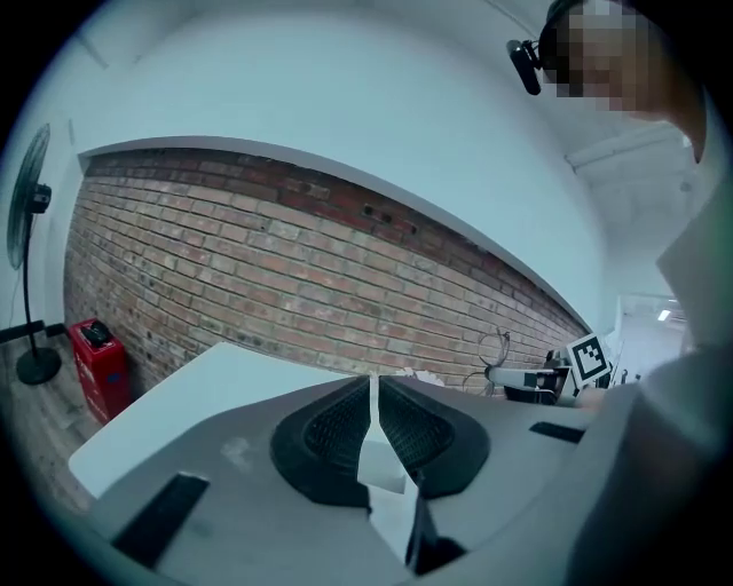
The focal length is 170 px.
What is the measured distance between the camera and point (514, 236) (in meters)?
0.605

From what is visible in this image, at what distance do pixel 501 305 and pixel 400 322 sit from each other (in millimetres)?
591

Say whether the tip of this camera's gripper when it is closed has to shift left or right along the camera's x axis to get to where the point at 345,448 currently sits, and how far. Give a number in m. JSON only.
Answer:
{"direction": "left", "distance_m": 0.021}

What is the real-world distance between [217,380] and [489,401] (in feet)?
1.864

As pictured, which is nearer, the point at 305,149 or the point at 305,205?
the point at 305,149

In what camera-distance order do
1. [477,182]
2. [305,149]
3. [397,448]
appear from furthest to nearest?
[477,182] > [305,149] > [397,448]

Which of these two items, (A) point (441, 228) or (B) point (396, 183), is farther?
(A) point (441, 228)

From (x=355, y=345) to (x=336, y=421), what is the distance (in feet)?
1.918

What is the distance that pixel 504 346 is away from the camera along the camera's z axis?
822 millimetres

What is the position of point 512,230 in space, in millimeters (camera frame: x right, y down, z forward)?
(624, -270, 600)

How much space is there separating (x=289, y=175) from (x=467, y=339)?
103.8 cm

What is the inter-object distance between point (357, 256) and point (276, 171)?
45.6 centimetres

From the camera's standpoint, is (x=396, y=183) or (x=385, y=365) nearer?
(x=396, y=183)

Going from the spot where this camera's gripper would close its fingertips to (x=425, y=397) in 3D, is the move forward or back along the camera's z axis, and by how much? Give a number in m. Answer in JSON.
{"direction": "back", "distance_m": 0.035}

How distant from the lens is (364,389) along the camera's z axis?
0.319 ft

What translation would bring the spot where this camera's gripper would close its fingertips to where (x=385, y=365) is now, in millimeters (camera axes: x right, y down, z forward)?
(60, 245, 561)

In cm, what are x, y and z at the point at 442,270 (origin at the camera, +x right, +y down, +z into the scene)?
(31.2, -9.3, 69.3)

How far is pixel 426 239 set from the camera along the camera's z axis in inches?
26.25

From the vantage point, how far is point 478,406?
2.40 inches

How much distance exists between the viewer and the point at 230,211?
0.504m

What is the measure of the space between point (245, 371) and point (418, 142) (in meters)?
0.949

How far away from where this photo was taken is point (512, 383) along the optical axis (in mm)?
200

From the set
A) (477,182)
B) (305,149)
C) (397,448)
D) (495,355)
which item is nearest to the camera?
(397,448)

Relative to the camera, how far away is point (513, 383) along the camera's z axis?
199 millimetres

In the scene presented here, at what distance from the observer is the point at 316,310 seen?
600 millimetres

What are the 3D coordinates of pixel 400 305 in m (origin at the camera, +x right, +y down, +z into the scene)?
(0.123, 0.048, 0.664)

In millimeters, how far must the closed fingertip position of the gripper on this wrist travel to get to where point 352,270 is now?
527
